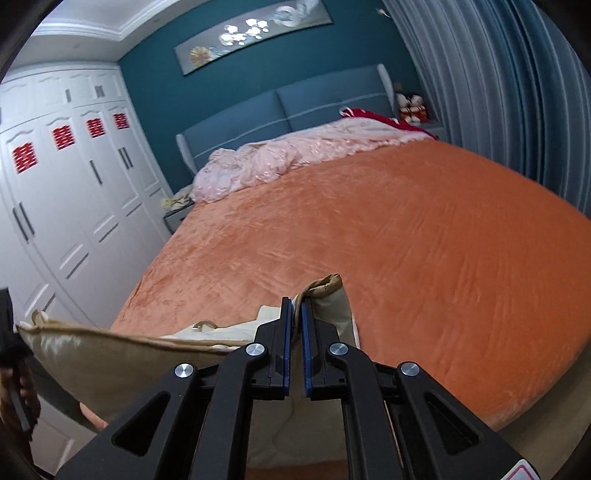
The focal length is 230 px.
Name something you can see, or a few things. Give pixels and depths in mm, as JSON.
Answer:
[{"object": "pink quilt", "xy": [303, 155], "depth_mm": 1402}, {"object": "jacket", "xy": [325, 299], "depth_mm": 119}, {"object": "blue headboard", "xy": [280, 110], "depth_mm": 1649}, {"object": "orange bed", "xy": [406, 240], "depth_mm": 520}]

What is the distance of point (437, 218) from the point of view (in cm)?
54.1

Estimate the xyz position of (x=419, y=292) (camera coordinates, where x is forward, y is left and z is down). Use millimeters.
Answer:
(384, -229, 83)

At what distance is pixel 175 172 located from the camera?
6.555ft

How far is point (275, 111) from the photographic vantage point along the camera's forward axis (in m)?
1.648

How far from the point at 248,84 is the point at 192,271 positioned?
1716 millimetres

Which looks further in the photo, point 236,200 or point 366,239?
point 236,200

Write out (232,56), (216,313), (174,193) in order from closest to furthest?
(216,313)
(232,56)
(174,193)

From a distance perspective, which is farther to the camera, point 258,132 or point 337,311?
point 258,132

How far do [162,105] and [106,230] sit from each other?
4.231 ft

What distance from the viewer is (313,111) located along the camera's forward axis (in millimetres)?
1618

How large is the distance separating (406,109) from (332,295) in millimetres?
2222

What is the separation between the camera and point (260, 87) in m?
1.624

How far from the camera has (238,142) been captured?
1717 mm

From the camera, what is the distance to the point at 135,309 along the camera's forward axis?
683mm

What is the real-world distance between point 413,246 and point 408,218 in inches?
5.11

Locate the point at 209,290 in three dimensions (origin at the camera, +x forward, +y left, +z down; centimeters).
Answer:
(63.7, 25.6, 12.4)

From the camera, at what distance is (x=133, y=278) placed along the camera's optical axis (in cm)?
145.4
